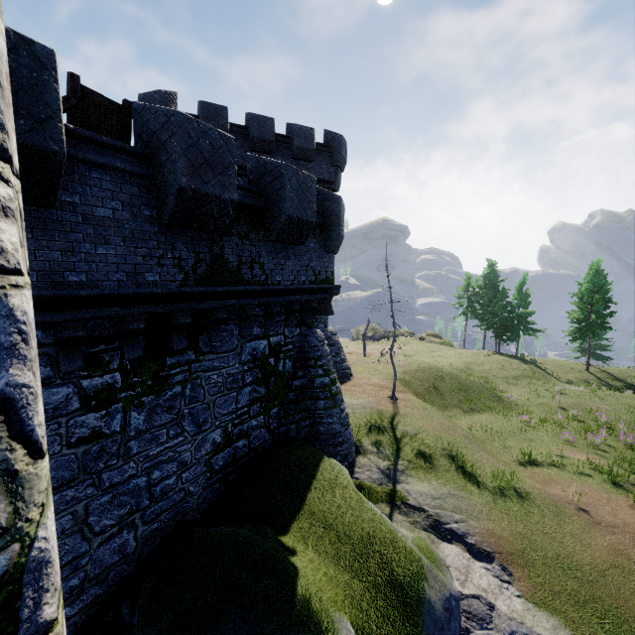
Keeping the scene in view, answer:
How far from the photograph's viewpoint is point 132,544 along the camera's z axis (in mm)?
6586

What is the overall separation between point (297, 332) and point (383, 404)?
27.5 ft

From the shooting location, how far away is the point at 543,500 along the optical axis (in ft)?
34.7

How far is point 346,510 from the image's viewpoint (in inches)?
316

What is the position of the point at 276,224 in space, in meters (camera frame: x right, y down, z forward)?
(-1.07, -2.41, 8.24)

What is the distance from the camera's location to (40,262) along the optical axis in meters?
4.61

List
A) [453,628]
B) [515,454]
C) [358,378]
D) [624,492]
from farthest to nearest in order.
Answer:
[358,378] → [515,454] → [624,492] → [453,628]

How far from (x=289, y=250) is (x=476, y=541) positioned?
388 inches

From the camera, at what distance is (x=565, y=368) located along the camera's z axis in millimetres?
40250

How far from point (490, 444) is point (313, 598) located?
13.5 metres

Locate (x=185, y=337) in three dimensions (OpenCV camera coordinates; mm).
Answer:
(-2953, 453, 7078)

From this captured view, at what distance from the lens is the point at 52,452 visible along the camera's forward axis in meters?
5.31

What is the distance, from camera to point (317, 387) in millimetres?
11078

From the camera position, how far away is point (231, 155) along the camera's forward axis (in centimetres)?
643

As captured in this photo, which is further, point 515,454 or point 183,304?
point 515,454

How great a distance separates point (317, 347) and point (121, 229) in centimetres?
715

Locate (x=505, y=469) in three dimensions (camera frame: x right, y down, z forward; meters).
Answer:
(7.27, 5.89, 12.27)

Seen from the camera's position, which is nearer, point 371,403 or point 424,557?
point 424,557

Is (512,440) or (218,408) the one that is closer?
(218,408)

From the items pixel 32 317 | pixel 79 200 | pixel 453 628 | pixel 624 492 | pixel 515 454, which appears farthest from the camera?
pixel 515 454

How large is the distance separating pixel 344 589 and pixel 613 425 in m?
22.8

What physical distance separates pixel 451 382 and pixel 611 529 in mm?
13694

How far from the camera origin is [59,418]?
5355mm
